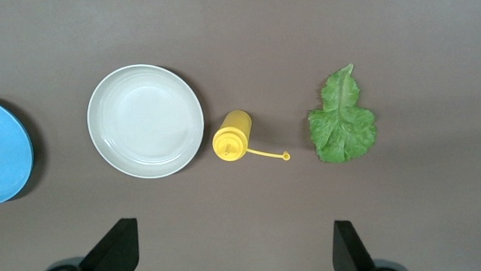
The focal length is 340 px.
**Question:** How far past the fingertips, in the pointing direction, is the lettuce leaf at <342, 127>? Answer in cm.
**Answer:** About 40.7 centimeters.

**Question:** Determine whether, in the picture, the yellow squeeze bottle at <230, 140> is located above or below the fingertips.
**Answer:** In the picture, the yellow squeeze bottle at <230, 140> is above the fingertips.

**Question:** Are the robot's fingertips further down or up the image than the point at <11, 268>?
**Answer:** In the image, the robot's fingertips appear further up.

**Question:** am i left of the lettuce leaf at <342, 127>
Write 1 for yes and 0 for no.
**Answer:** 1

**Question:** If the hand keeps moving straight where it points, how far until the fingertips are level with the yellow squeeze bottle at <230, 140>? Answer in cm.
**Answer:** About 27.3 centimeters.

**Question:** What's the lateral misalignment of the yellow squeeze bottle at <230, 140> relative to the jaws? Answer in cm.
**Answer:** 2.6 centimeters to the left, roughly.

